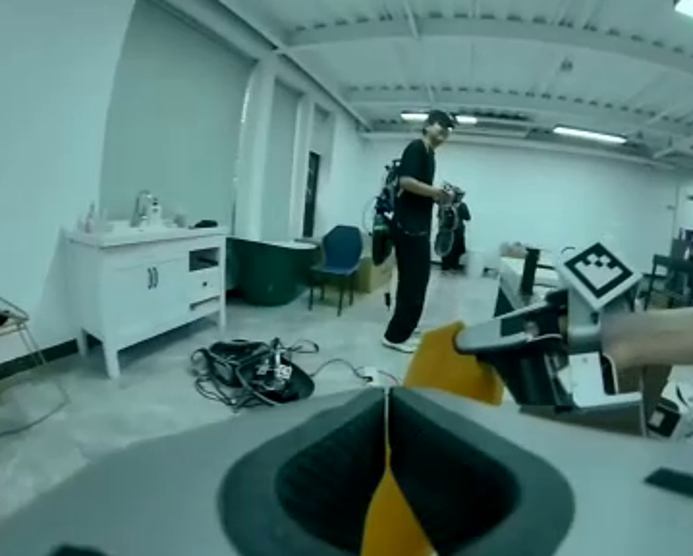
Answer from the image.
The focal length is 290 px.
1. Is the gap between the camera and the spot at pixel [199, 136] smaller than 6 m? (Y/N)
Y.
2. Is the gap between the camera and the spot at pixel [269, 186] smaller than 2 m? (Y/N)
N.
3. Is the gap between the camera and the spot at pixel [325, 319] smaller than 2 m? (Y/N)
N.
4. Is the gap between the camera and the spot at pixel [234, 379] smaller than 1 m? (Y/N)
N.
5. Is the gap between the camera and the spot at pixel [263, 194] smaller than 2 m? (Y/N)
N.
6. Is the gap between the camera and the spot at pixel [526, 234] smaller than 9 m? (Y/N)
Y.
